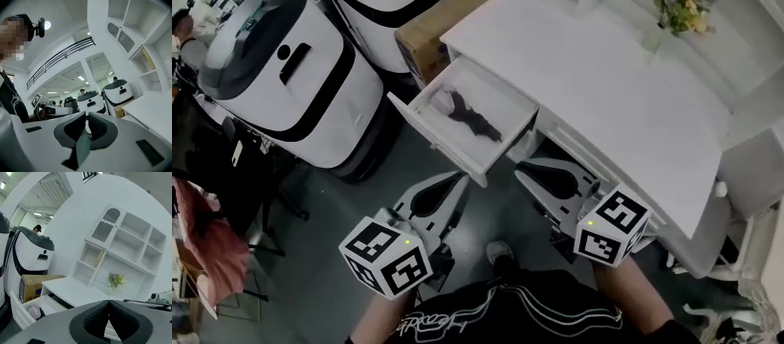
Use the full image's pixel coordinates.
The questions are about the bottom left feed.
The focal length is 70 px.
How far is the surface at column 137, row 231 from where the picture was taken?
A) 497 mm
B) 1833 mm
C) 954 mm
C
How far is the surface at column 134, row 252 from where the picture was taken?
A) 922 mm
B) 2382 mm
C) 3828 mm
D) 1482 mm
A
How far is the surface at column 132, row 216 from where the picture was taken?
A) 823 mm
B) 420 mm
A
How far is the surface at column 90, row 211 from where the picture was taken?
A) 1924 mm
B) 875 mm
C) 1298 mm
C
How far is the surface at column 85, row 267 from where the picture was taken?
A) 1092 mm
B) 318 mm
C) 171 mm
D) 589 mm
A
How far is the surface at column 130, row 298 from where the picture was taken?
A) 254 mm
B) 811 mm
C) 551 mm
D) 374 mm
B
